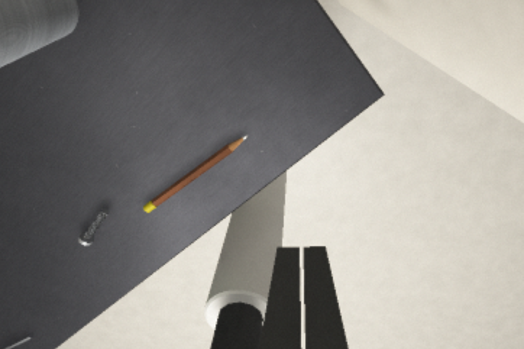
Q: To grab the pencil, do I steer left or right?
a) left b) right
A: a) left
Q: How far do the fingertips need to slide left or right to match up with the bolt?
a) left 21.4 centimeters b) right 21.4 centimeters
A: a) left 21.4 centimeters
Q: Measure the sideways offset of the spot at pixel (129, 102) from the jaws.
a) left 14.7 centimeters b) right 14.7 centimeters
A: a) left 14.7 centimeters
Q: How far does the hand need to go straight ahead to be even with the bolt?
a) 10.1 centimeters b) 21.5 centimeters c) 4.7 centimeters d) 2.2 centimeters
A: b) 21.5 centimeters
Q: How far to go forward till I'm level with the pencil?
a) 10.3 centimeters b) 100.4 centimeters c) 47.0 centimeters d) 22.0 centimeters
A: d) 22.0 centimeters
